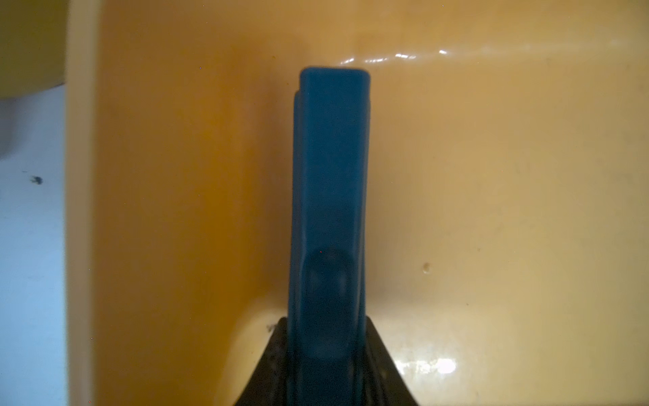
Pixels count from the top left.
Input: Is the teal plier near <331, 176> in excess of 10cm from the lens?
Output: No.
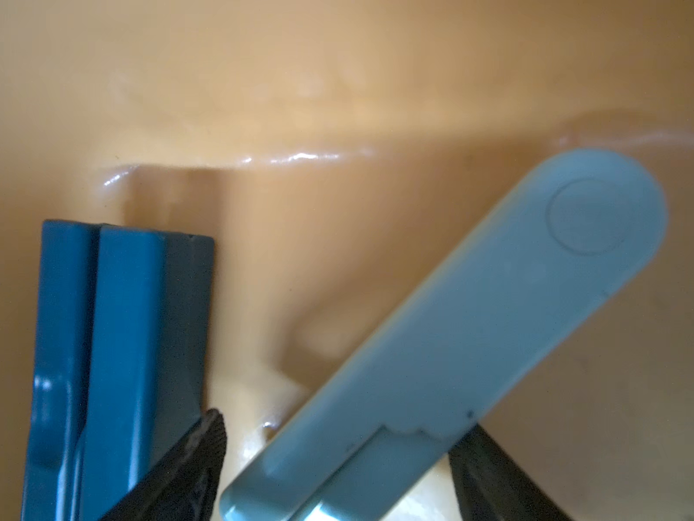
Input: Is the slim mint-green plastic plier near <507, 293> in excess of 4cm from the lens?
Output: Yes.
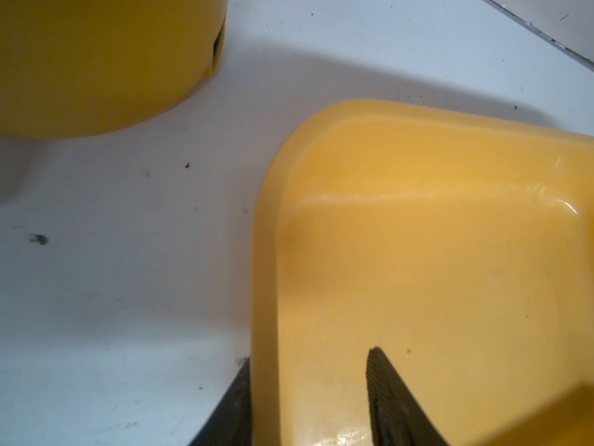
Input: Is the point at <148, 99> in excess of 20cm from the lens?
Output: No.
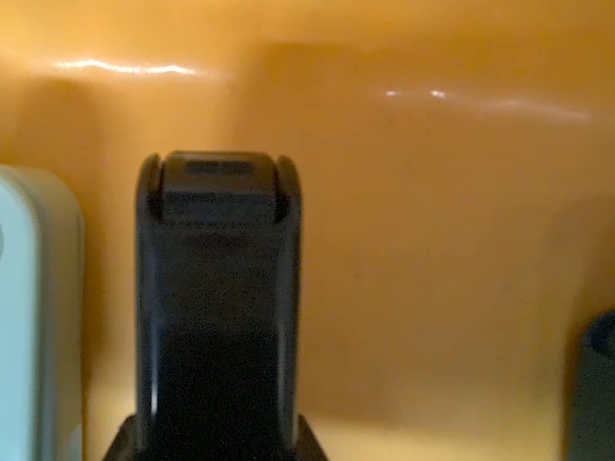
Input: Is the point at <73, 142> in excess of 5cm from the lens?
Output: Yes.
